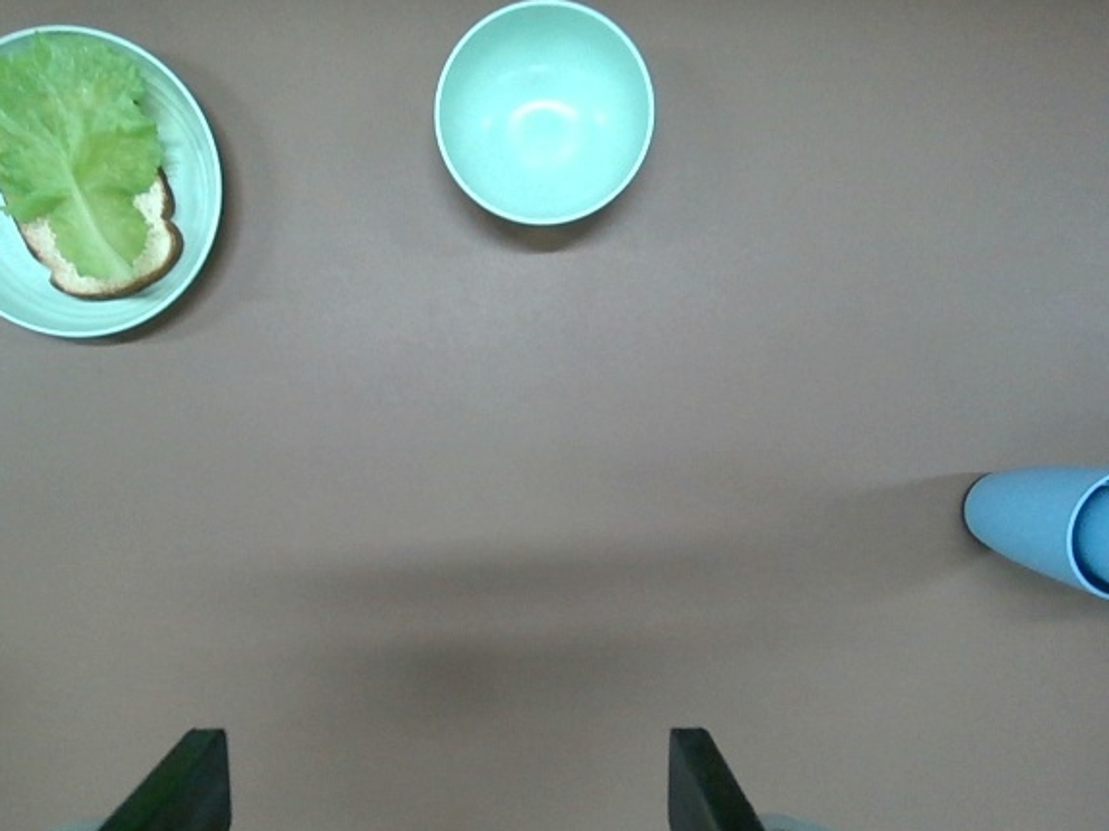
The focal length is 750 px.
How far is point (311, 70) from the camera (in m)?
0.505
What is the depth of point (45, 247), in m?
0.496
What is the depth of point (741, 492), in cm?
53.0
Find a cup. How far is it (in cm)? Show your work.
Location: (1042, 513)
Opposite edges: (1035, 467), (1035, 571)
Apparent span = 571 - 467 = 104 px
True span ~ 6.7 cm
Depth = focal length * true span / apparent span = 750 * 6.7 / 104 = 48.3 cm
